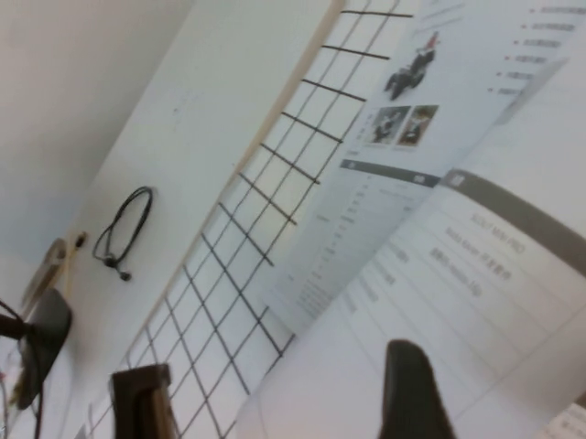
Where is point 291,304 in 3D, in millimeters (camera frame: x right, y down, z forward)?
(0, 54, 417)

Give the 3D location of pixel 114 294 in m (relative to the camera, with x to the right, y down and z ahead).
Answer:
(-0.236, 0.084, 0.750)

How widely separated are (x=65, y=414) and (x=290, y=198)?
1.370ft

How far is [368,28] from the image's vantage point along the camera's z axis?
0.530 meters

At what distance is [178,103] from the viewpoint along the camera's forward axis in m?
0.912

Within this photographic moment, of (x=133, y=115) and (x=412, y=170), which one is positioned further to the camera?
(x=133, y=115)

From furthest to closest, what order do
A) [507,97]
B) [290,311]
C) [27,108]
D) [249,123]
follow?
[27,108]
[249,123]
[290,311]
[507,97]

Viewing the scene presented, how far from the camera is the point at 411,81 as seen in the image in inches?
16.49

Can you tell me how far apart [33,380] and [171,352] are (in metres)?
0.385

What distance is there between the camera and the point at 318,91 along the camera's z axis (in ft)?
1.810

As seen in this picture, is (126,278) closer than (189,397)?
No

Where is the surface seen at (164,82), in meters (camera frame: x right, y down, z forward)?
(-0.234, -0.277, 1.034)

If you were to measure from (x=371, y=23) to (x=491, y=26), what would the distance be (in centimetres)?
18.4

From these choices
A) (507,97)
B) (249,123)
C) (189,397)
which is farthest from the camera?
(249,123)

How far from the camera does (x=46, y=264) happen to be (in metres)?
1.047

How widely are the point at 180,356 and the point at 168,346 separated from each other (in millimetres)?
36

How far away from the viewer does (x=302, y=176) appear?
50.3cm

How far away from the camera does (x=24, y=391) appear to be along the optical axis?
0.824 meters

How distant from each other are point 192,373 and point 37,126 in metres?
0.801

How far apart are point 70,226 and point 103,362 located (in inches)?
20.31

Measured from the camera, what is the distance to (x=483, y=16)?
14.93 inches

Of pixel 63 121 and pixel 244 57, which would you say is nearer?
pixel 244 57

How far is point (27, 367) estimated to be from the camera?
84.0 centimetres
